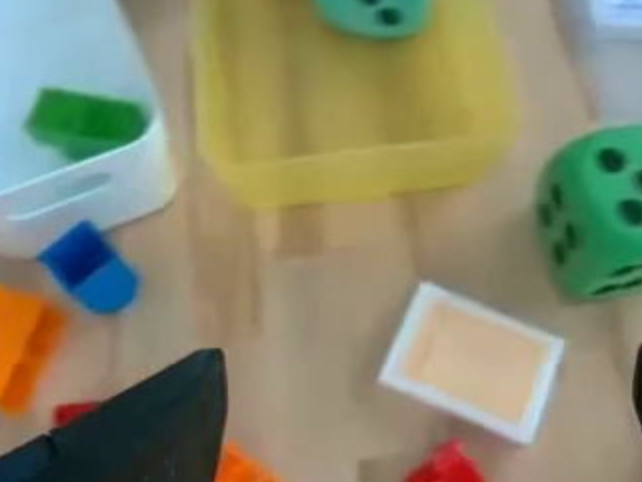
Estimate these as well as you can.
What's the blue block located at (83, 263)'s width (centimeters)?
It's about 3.2 centimeters across.
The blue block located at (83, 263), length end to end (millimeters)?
Looks like 55 millimeters.
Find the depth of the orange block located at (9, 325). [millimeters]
It's about 357 millimeters away.
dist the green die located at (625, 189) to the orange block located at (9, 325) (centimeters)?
Best guess: 34.3 centimeters.
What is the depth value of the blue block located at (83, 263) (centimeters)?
Close to 35.9 centimeters.
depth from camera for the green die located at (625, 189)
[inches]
That's 13.7 inches.
